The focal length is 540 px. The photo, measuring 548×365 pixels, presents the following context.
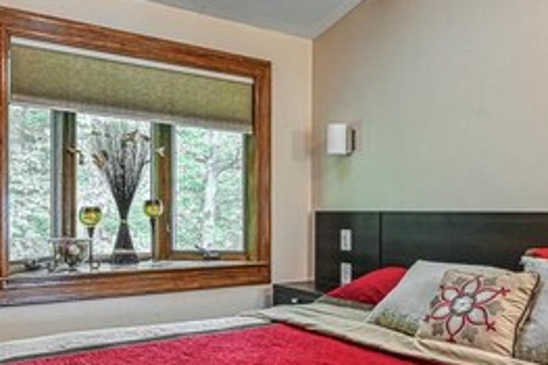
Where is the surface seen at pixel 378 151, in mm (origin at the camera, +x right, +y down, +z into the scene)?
(636, -175, 3328)

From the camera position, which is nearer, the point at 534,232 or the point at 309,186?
the point at 534,232

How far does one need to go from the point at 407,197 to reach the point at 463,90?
652 millimetres

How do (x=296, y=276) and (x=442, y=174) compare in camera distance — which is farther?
(x=296, y=276)

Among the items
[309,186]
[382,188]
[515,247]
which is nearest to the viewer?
[515,247]

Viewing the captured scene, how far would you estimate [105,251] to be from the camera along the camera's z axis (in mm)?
3208

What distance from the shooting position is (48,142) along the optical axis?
304cm

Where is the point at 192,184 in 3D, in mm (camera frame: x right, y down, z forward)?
(-526, 29, 3553)

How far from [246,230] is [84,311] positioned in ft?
3.92

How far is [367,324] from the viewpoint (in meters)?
2.23

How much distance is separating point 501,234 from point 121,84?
2186mm

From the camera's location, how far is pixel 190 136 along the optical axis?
11.6 ft

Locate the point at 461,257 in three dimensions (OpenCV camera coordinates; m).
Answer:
(0.97, 0.40, 2.77)

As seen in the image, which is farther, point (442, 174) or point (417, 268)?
point (442, 174)

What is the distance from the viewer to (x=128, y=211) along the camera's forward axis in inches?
129

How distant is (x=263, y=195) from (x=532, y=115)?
1.70 m

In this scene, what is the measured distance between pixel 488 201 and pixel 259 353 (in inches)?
59.2

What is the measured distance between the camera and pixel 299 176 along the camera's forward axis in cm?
381

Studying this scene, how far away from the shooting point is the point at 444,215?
2.87m

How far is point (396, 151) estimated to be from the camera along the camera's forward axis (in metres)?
3.20

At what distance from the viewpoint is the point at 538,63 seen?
2.54 meters

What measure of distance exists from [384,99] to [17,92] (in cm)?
202

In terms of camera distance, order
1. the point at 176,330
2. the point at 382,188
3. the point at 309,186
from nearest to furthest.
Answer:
the point at 176,330, the point at 382,188, the point at 309,186
